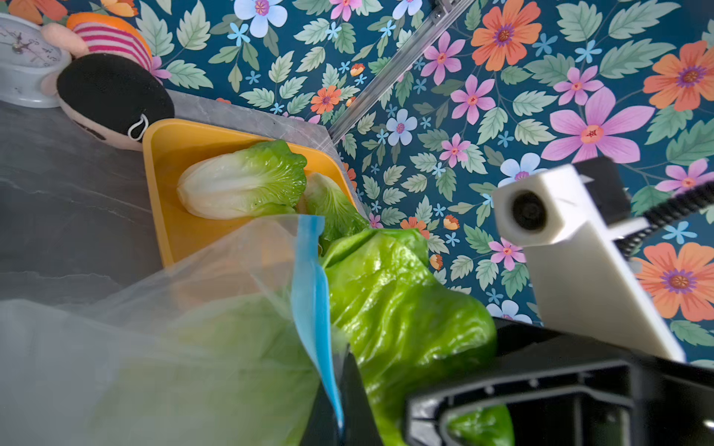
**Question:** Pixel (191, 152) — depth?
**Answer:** That's 36.9 cm.

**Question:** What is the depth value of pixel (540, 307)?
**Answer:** Somewhere near 13.4 cm.

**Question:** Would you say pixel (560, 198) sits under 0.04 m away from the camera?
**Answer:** no

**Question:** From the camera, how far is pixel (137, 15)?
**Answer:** I'd say 34.1 cm.

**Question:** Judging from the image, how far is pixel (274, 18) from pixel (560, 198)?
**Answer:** Close to 50.2 cm.

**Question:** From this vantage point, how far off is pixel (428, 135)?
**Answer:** Around 62.9 cm.

